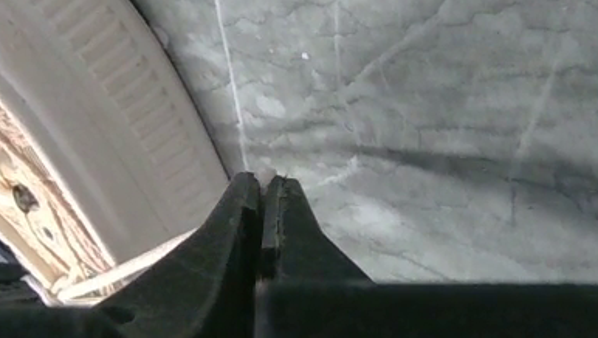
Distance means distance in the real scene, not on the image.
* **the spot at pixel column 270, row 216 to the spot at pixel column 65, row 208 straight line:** 8.4 cm.
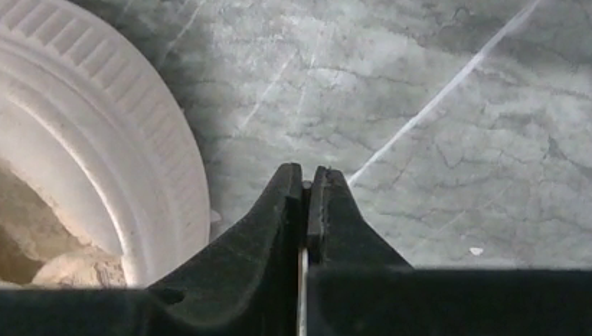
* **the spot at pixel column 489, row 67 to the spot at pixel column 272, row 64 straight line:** 6.8 cm.
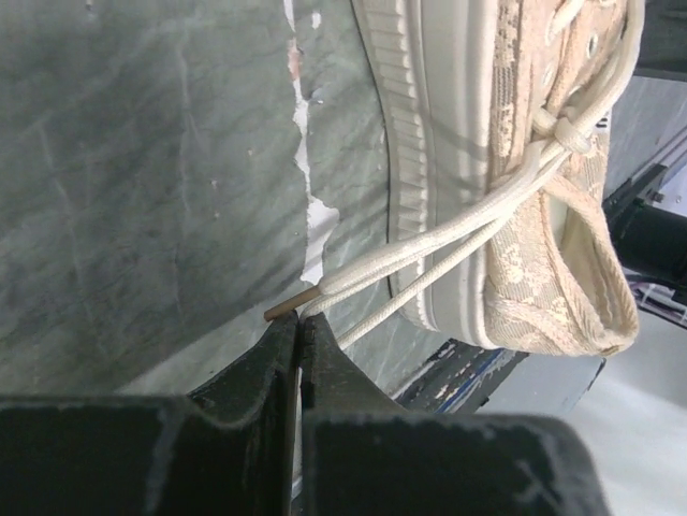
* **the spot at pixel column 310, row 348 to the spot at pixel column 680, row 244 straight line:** 42.8 cm.
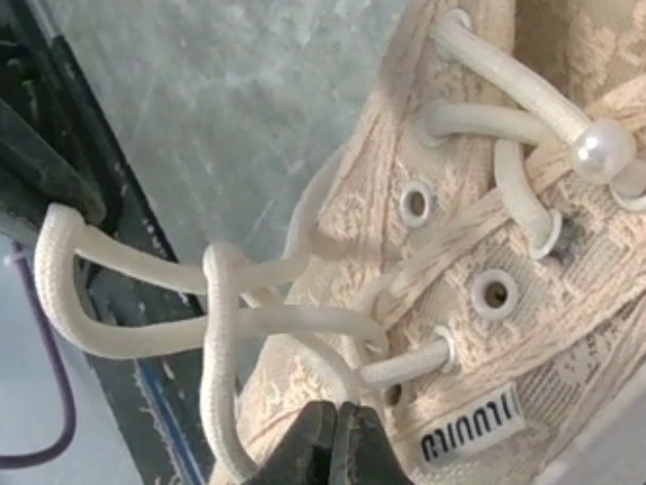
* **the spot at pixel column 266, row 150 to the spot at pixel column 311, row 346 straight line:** 15.4 cm.
